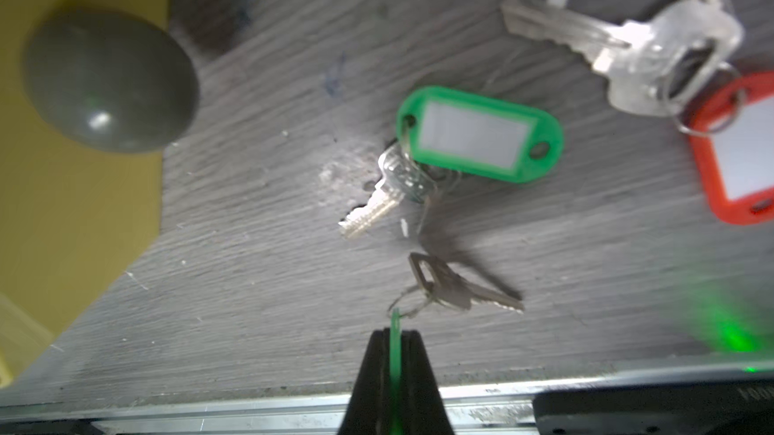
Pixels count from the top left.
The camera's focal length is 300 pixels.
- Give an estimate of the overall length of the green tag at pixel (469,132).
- Roughly 4.8 centimetres.
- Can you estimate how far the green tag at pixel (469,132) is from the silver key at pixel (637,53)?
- Roughly 4.4 centimetres.
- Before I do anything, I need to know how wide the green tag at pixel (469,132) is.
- Roughly 2.2 centimetres.
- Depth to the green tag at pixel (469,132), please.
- Roughly 8.6 centimetres.
